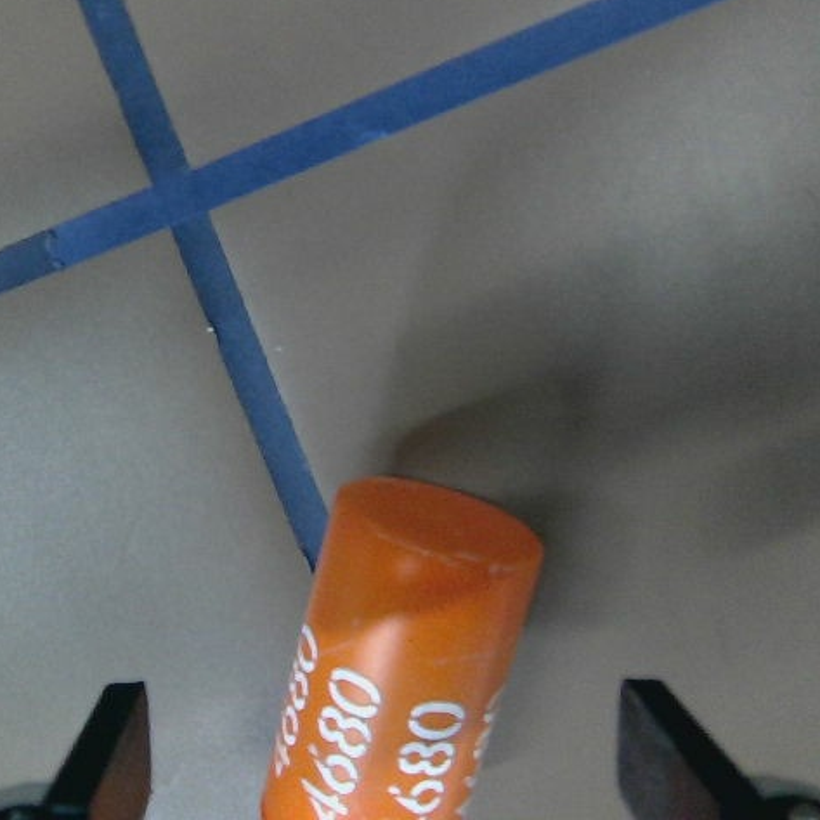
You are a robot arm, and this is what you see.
Q1. fingertips to the orange cylinder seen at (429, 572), full move in tool frame pls
A1. 8 millimetres right, 25 millimetres up, 1 millimetre back

